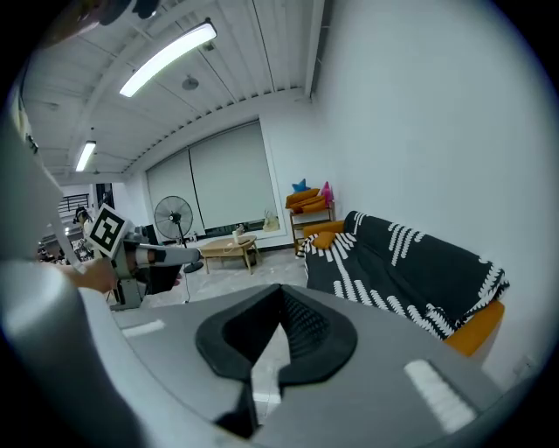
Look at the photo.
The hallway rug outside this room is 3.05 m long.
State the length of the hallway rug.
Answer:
The hallway rug is 3.05 m long.
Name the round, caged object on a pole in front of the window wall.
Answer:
A standing fan.
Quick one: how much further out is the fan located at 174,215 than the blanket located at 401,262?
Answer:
Approximately 1.3 metres.
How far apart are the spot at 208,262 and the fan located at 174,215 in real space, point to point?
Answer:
Approximately 1.1 metres.
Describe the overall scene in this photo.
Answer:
A wide-angle view shows a bright room with white walls, a white ceiling and strip lights, with a grey surface and dark gripper parts in the foreground. A couch draped with a patterned throw stands along the right wall, and a low wooden table sits near a window with a pale shade. On the left are a fan and a device carrying a black-and-white square marker.
